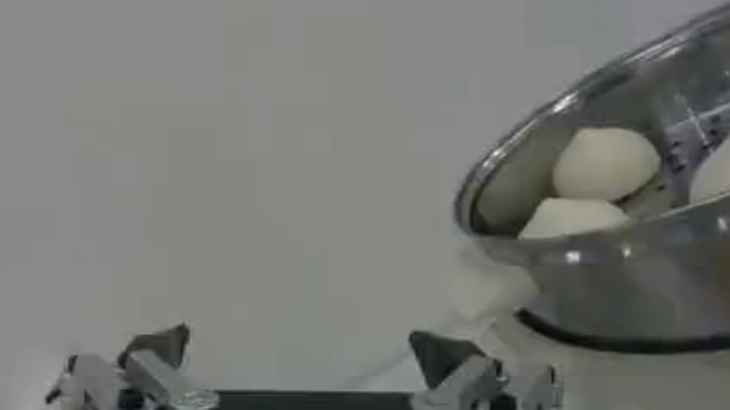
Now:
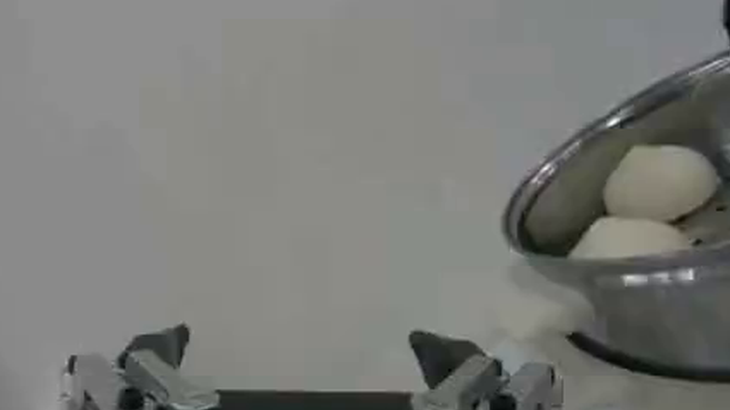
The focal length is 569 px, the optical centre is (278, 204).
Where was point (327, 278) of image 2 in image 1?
[412, 205]
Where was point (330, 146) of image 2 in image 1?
[419, 74]
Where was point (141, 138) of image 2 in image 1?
[235, 65]
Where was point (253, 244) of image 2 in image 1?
[341, 170]
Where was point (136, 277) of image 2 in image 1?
[230, 199]
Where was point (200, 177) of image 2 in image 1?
[290, 104]
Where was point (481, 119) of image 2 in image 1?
[577, 45]
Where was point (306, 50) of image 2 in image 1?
out of view
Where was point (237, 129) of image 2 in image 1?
[328, 57]
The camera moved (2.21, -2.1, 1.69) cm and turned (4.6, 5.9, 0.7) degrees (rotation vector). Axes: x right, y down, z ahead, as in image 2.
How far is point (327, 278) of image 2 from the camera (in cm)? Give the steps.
Same point in image 1: (412, 205)
Lens distortion: small
Without the rotation = (412, 205) rotated by (-4.6, -5.9, -0.7) degrees = (352, 249)
Disparity in y = 249 - 278 = -29 px
Pixels from centre = 249 - 204 = 45 px
Depth = (focal length * move down - pixels from centre * move ahead) / disparity = (569 * (-2.1) - 45 * 1.69) / (-29) = (-1194.9 - 76.05) / (-29) = -1270.95 / (-29) = 43.8 cm
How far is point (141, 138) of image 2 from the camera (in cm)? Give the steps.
Same point in image 1: (235, 65)
Lens distortion: small
Without the rotation = (235, 65) rotated by (-4.6, -5.9, -0.7) degrees = (175, 112)
Disparity in x = 175 - 141 = 34 px
Pixels from centre = 175 - 278 = -103 px
Depth = (focal length * move right - pixels from centre * move ahead) / disparity = (569 * 2.21 - (-103) * 1.69) / 34 = (1257.49 - (-174.07)) / 34 = 1431.56 / 34 = 42.1 cm
